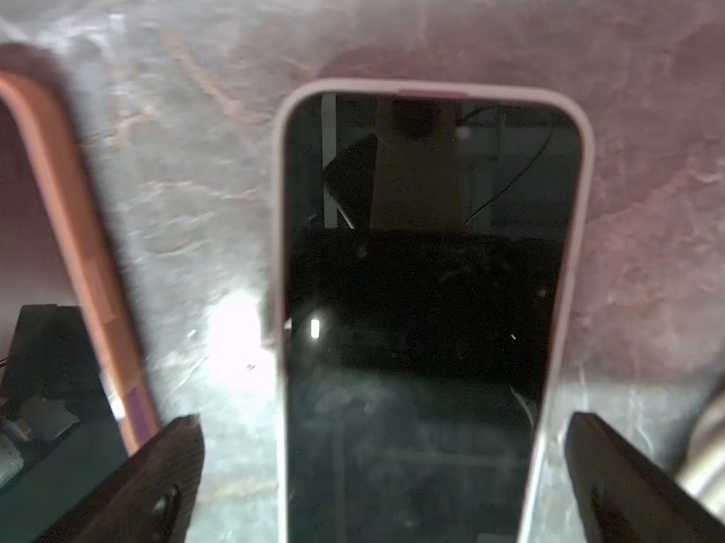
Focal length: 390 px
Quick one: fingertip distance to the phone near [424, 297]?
3.4 centimeters
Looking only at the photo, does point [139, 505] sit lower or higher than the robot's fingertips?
lower
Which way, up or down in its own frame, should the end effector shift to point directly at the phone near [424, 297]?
up
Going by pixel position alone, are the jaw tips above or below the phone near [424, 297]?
below
